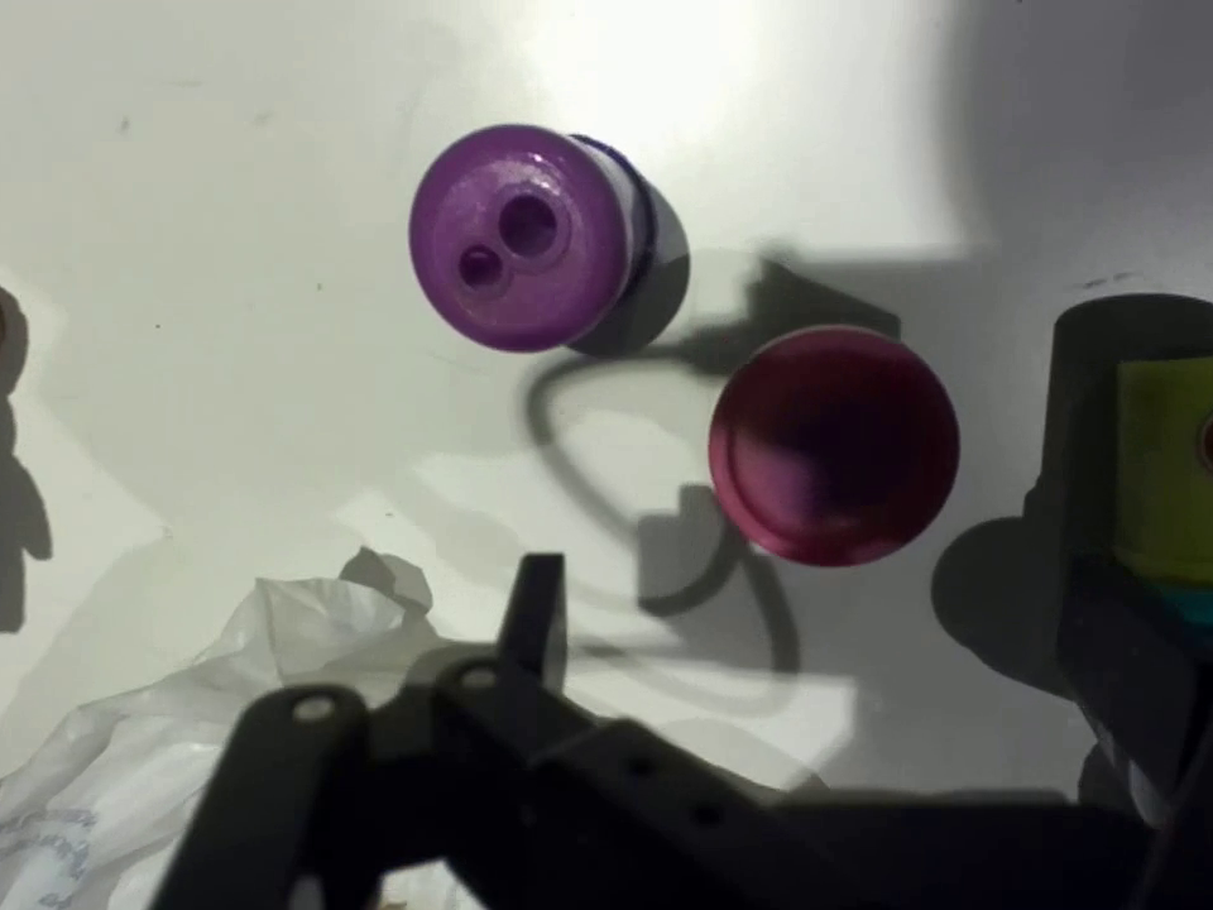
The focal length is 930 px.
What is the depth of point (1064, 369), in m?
0.231
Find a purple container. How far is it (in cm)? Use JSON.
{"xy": [533, 210], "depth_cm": 18.4}
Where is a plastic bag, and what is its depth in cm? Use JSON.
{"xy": [85, 817], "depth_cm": 26.5}
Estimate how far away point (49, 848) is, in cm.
26.6
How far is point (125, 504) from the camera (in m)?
0.284
